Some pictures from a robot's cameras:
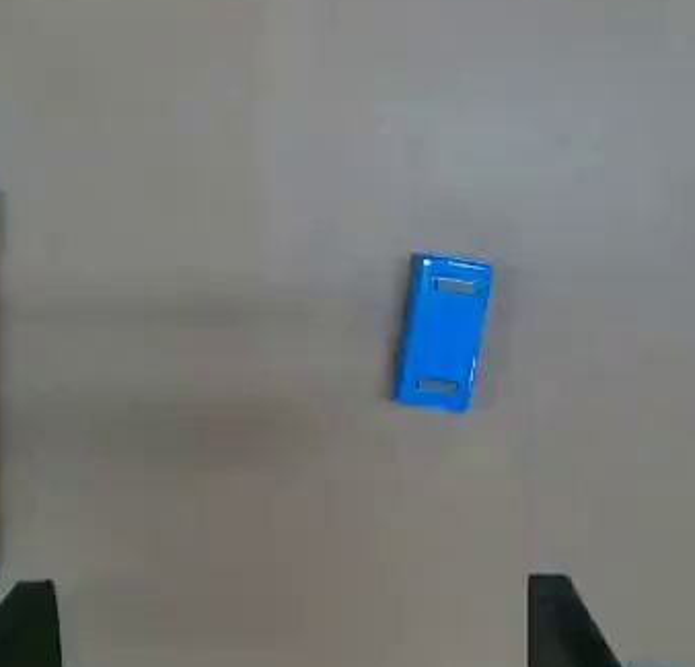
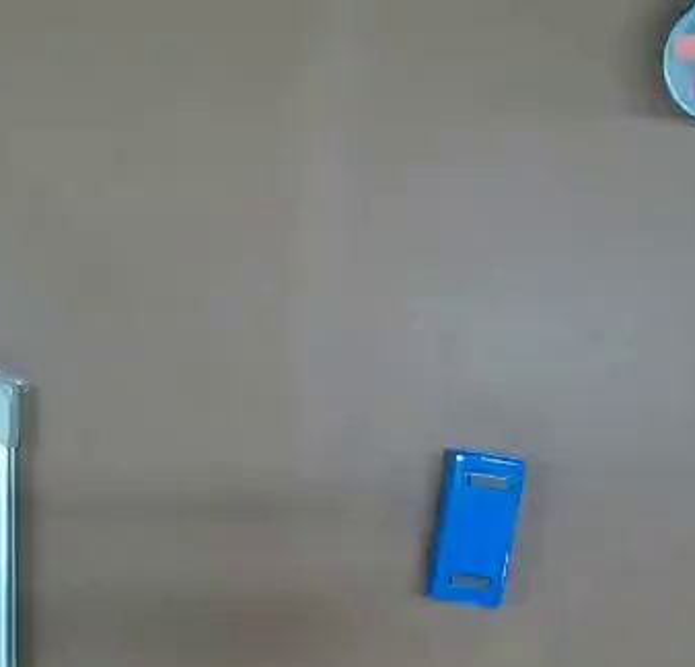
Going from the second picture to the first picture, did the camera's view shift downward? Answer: Yes
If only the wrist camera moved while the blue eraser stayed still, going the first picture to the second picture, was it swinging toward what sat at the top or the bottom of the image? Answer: The top
